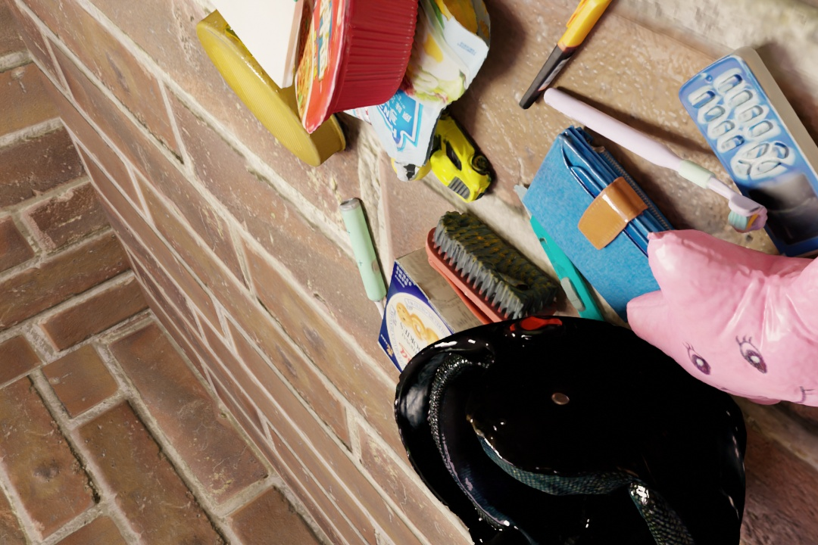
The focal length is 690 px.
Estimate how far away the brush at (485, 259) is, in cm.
65.5
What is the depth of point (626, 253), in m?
0.49
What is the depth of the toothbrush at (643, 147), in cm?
44.5
